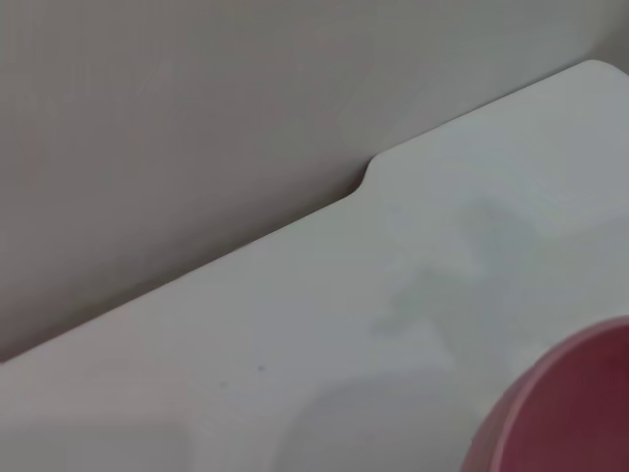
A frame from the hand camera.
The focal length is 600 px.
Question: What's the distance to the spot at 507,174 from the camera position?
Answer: 51.5 centimetres.

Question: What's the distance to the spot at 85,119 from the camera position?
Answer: 27.8 centimetres.

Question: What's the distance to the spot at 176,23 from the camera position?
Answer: 27.4 centimetres.

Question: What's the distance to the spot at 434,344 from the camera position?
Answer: 38.1 centimetres.

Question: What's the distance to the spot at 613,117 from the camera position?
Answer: 61.4 centimetres.

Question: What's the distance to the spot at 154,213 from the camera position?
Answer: 36.0 centimetres.

